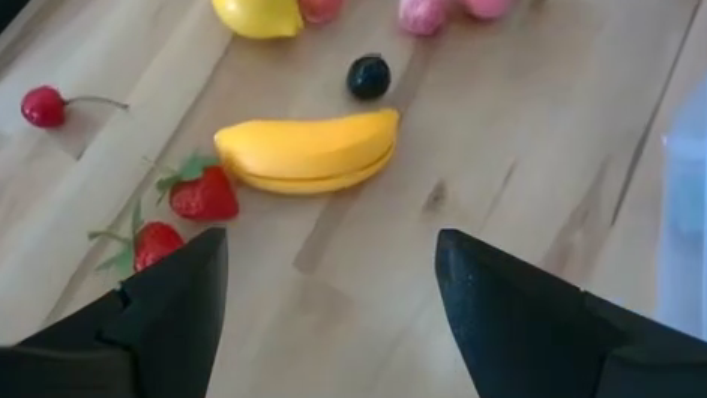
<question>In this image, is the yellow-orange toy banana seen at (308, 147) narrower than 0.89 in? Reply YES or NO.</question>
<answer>NO</answer>
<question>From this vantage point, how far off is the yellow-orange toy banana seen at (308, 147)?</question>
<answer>Approx. 23.4 cm</answer>
